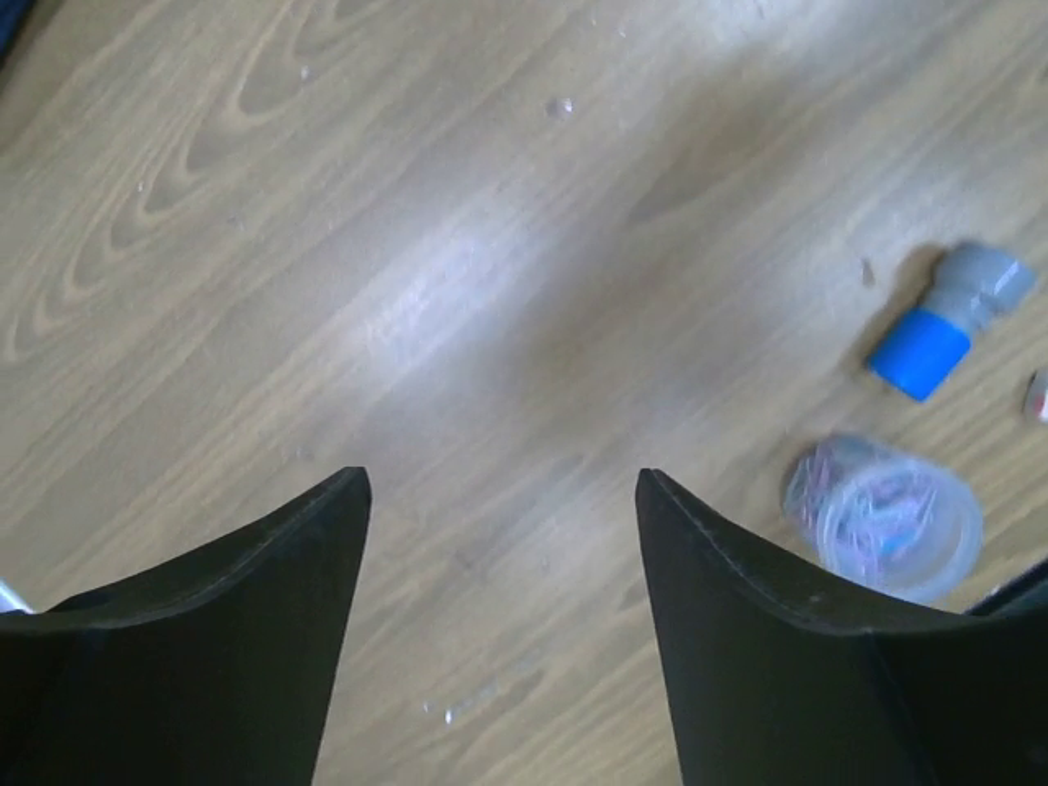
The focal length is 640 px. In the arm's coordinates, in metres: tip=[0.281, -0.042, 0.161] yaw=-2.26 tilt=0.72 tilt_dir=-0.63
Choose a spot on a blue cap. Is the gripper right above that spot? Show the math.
Blue cap: pixel (922, 347)
Spot straight below the gripper: (531, 392)
Offset right in the image ≈ 0.161 m
Offset up in the image ≈ 0.023 m
Image right, in the arm's axes = (cos(yaw), sin(yaw)) = (cos(-2.26), sin(-2.26)) = (-0.636, -0.772)
Image up, in the arm's axes = (-sin(yaw), cos(yaw)) = (0.772, -0.636)
Move = offset right × image right + offset up × image up = 0.161 × (-0.636, -0.772) + 0.023 × (0.772, -0.636) = (-0.085, -0.139) m
Target = tip + move = (0.281, -0.042) + (-0.085, -0.139) = (0.196, -0.181) m
Length of the move = √((-0.085)² + (-0.139)²) = 0.163 m
Lined up (within 0.02 m)? 0.163 ≥ 0.02, so no
